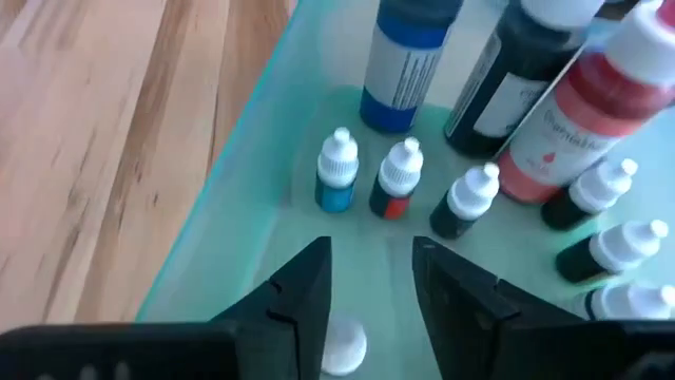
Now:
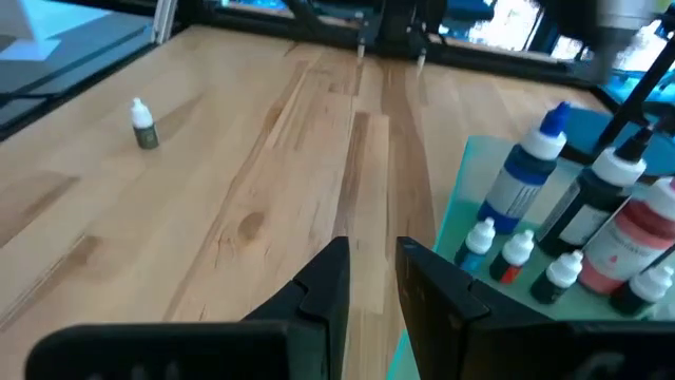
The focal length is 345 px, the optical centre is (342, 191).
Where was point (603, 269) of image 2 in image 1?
[534, 172]
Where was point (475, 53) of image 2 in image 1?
out of view
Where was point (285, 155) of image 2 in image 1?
[41, 56]
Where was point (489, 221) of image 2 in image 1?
[342, 136]
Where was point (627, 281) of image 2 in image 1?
[566, 186]
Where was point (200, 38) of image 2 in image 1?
out of view
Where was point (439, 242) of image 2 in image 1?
[296, 165]
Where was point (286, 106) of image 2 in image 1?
out of view
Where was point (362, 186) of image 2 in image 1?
[176, 90]
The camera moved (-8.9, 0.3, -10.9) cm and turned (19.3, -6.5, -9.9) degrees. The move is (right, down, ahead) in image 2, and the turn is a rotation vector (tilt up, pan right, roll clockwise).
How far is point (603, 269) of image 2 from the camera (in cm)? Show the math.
Same point in image 1: (534, 172)
Lens distortion: small
With the camera's turn undone = (534, 172) rotated by (-19.3, 6.5, 9.9) degrees = (592, 336)
Parallax in y = 336 − 269 = 67 px
Pixels from centre = 336 − 191 = 145 px
Depth = (focal length × move down − pixels from centre × move ahead) ÷ parallax = (345 × 0.3 − 145 × (-10.9)) ÷ 67 = (103.5 − (-1580.5)) ÷ 67 = 1684 ÷ 67 = 25.1 cm
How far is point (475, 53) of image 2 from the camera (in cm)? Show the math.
Same point in image 1: out of view, so can't triangulate
Depth ≈ 64.0 cm
